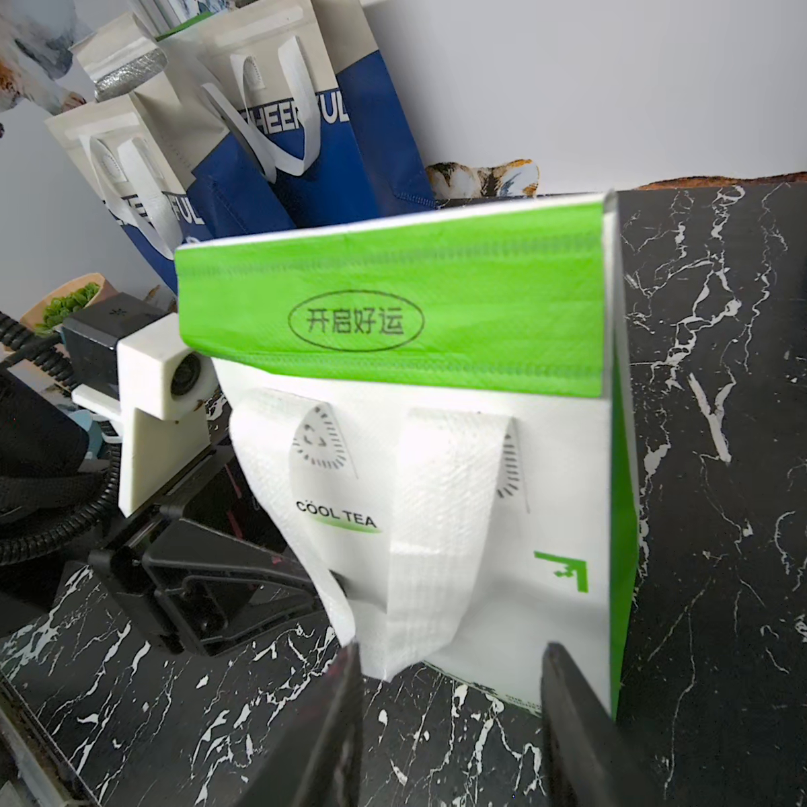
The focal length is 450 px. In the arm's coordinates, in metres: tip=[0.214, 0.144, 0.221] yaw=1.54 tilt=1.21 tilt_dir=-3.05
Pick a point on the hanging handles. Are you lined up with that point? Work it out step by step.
Hanging handles: pixel (427, 532)
Where the gripper would land if it went straight down: (576, 773)
Error right in the image: about -0.010 m
Error up in the image: about 0.034 m
Image right, in the arm's axes = (cos(yaw), sin(yaw)) = (cos(1.54), sin(1.54)) = (0.031, 1.000)
Image up, in the arm's axes = (-sin(yaw), cos(yaw)) = (-1.000, 0.031)
Move = error right * image right + error up * image up = -0.010 * (0.031, 1.000) + 0.034 * (-1.000, 0.031) = (-0.034, -0.009) m
New position = tip + move = (0.214, 0.144) + (-0.034, -0.009) = (0.180, 0.135) m
Distance to move = sqrt((-0.034)^2 + (-0.009)^2) = 0.035 m
Lined up (within 0.02 m)? 0.035 >= 0.02, so no
